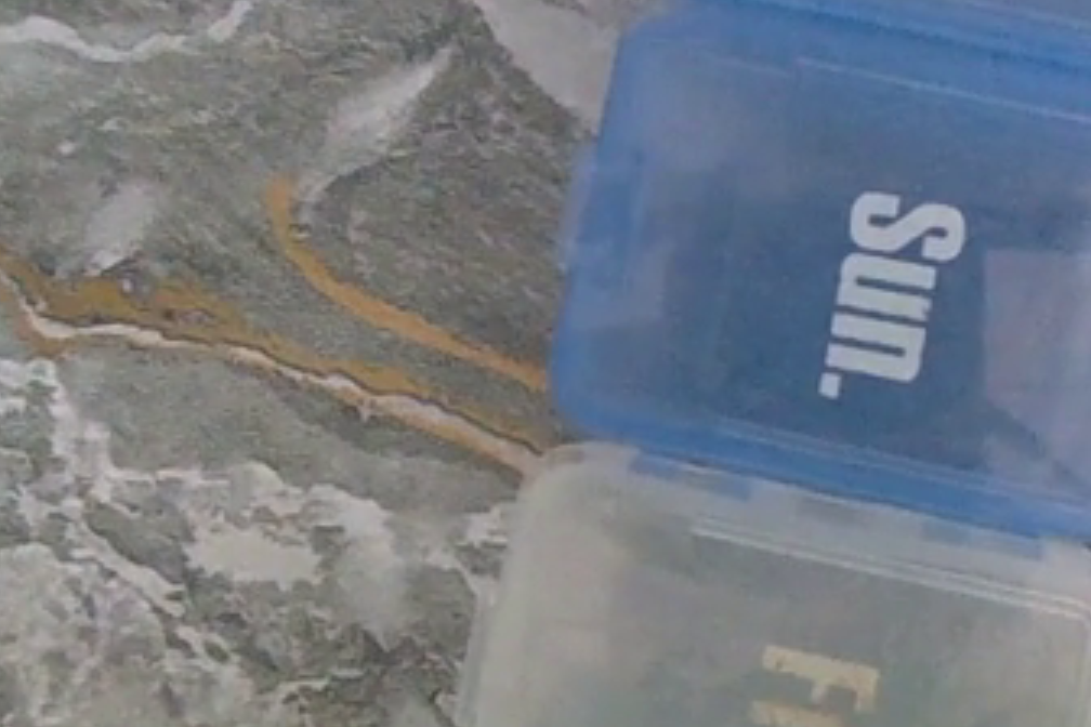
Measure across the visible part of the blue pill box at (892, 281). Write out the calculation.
Actual size: about 2.8 cm
Opposite edges: (847, 493), (944, 42)
Size in the image = sqrt((944 - 847)^2 + (493 - 42)^2) = 461 px
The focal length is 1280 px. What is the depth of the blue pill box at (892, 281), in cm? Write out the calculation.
Distance = focal length * actual size / size in the image = 1280 * 2.8 / 461 = 7.8 cm
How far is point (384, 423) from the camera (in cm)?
10.2
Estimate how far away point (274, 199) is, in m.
0.10
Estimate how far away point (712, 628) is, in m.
0.08
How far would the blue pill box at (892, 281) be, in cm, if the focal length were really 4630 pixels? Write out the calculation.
Distance = focal length * actual size / size in the image = 4630 * 2.8 / 461 = 28.1 cm
